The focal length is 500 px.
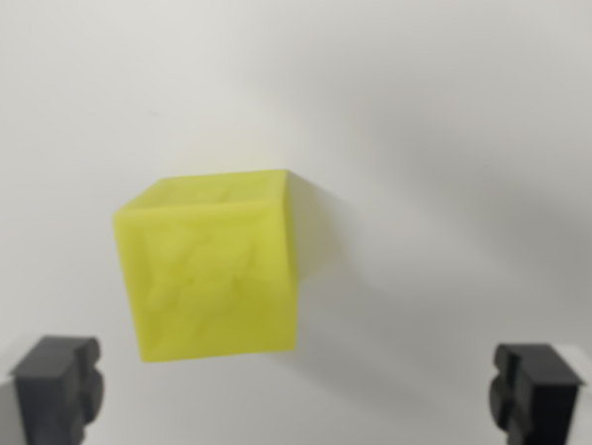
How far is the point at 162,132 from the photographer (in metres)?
0.205

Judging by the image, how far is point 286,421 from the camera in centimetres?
24.6

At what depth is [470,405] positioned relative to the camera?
0.242 m

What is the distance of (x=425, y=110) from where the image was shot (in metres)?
0.201

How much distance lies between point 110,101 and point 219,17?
55 millimetres

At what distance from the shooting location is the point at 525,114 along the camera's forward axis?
7.93 inches

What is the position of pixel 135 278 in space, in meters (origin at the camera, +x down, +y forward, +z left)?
(0.019, 0.168, 0.054)

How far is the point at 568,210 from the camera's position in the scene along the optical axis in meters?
0.213

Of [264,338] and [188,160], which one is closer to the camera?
[264,338]

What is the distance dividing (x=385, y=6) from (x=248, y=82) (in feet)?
0.196

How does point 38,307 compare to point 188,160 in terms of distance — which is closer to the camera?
point 188,160

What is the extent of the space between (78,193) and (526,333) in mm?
209

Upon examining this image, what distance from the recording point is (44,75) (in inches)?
7.86

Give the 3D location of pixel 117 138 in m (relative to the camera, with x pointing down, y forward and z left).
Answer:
(-0.034, 0.206, 0.073)

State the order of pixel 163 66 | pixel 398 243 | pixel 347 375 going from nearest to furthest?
1. pixel 163 66
2. pixel 398 243
3. pixel 347 375

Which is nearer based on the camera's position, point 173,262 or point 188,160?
point 173,262

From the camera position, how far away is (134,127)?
8.07 inches

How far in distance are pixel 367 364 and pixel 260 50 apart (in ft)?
0.486

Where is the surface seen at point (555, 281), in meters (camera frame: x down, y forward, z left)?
(0.026, 0.222, -0.115)

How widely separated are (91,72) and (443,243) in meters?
0.162

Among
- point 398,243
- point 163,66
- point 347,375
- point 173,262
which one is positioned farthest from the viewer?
point 347,375

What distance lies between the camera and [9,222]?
0.218m

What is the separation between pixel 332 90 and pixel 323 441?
0.555 ft
